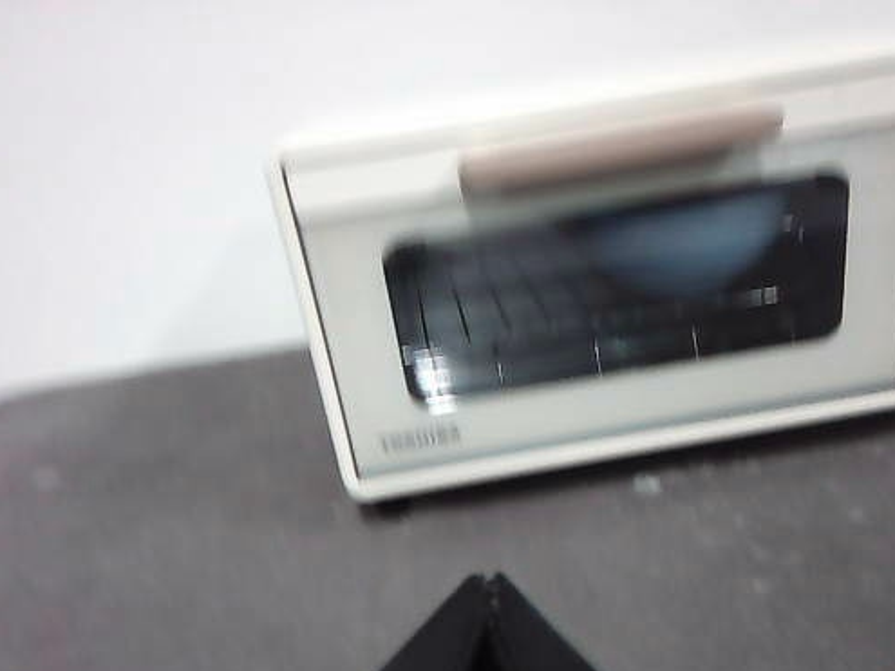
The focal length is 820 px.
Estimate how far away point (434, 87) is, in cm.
66.1
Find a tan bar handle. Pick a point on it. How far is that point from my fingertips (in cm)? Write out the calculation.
Where the fingertips would meet: pixel (492, 632), depth ≈ 12.3 cm
Tan bar handle: pixel (546, 161), depth ≈ 33.8 cm
Forward = object depth - fingertip depth = 33.8 - 12.3 = 21.5 cm
Right of the fingertips ≈ 2.4 cm
Down from the fingertips ≈ -14.2 cm
Distance = sqrt(forward^2 + right^2 + down^2) = sqrt(21.5^2 + 2.4^2 + (-14.2)^2) = 25.9 cm
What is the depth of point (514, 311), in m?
0.394
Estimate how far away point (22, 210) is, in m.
0.667
